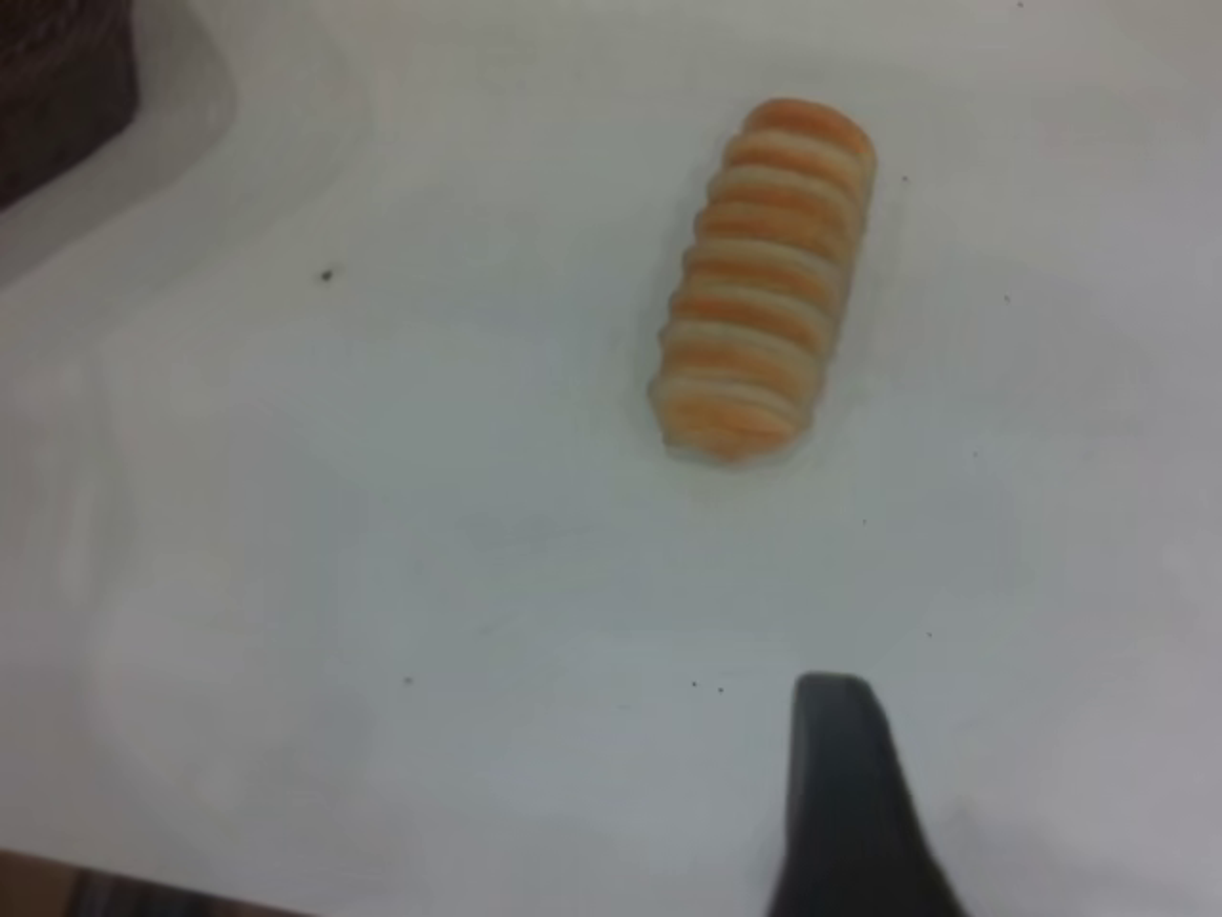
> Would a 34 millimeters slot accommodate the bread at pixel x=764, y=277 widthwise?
No
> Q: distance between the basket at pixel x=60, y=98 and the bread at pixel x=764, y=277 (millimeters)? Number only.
286
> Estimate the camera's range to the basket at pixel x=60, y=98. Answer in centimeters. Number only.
46
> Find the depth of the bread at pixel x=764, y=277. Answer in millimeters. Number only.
425
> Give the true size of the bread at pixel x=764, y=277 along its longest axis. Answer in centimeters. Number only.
14
